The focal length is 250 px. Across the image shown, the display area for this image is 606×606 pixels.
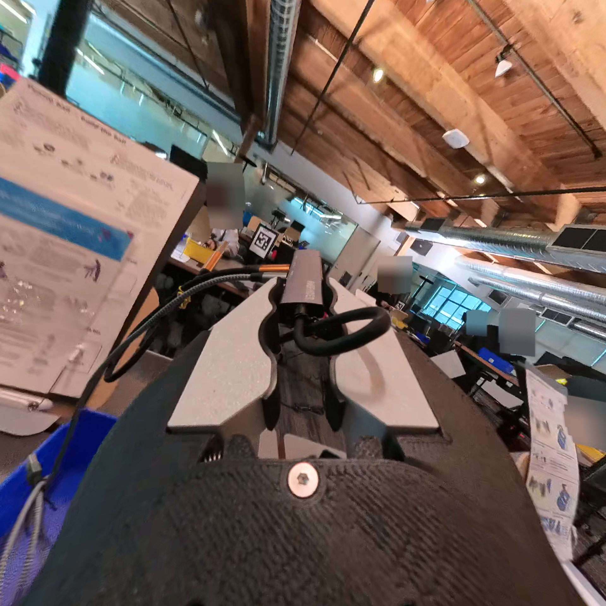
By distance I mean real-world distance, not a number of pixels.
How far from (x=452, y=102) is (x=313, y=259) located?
370.4cm

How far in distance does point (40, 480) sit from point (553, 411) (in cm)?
115.2

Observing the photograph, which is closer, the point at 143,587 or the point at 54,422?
the point at 143,587

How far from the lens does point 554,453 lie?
0.69 metres

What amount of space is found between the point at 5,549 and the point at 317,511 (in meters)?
0.49

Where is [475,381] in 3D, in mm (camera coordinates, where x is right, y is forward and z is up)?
(1940, 2859, -879)

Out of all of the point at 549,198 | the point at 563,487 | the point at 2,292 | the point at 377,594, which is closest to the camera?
the point at 377,594

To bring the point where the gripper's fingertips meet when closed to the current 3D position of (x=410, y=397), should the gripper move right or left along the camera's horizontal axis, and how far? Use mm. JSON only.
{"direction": "right", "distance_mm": 29}

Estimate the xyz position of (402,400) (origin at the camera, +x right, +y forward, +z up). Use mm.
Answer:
(27, 69, -27)

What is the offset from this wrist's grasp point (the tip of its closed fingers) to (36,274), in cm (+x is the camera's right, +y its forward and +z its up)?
(-39.8, 22.7, 2.8)

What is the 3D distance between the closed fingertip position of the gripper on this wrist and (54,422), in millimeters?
574

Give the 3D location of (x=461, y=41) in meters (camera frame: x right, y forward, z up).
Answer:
(1.462, 2.344, 2.408)

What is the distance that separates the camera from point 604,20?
153.6 cm

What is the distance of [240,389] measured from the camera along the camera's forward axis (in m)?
0.07

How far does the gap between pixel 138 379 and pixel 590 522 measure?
4.63m

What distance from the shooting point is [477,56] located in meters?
2.38

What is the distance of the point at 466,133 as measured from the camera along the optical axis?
2865 millimetres

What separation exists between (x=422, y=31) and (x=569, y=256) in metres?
2.88

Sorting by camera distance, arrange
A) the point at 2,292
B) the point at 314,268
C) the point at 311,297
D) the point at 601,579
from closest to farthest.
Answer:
the point at 311,297 → the point at 314,268 → the point at 2,292 → the point at 601,579

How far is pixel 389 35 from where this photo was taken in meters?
2.46

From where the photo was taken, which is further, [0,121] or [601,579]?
[601,579]

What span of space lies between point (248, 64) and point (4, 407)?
4977 millimetres

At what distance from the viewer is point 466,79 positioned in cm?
265.8

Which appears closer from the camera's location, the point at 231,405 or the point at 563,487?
the point at 231,405

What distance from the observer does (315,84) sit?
353.9cm

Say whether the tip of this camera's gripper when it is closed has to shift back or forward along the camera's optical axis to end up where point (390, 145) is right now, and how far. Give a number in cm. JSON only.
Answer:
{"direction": "forward", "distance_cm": 377.1}

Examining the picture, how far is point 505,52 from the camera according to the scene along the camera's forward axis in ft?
7.14
